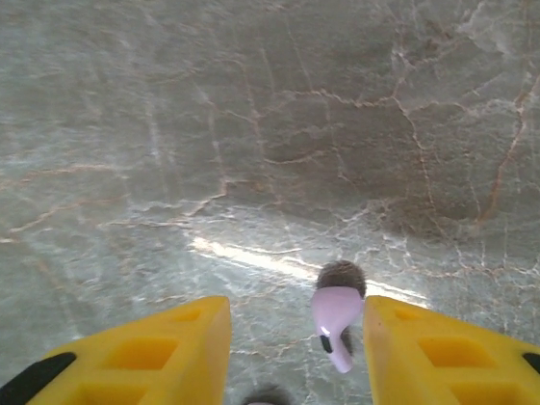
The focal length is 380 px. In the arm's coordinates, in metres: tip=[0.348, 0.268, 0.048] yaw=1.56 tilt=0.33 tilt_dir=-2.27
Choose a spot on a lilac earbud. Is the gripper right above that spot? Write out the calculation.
Lilac earbud: pixel (335, 323)
Spot straight below the gripper: (319, 259)
Error right in the picture: about 0.007 m
Error up in the picture: about -0.016 m
Picture right, in the arm's axes = (cos(yaw), sin(yaw)) = (cos(1.56), sin(1.56)) = (0.011, 1.000)
Picture up, in the arm's axes = (-sin(yaw), cos(yaw)) = (-1.000, 0.011)
Move = error right * picture right + error up * picture up = 0.007 * (0.011, 1.000) + (-0.016) * (-1.000, 0.011) = (0.016, 0.007) m
Goal = tip + move = (0.348, 0.268) + (0.016, 0.007) = (0.364, 0.275) m
Length of the move = sqrt(0.016^2 + 0.007^2) = 0.017 m
Lined up (within 0.02 m)? 0.017 < 0.02, so yes
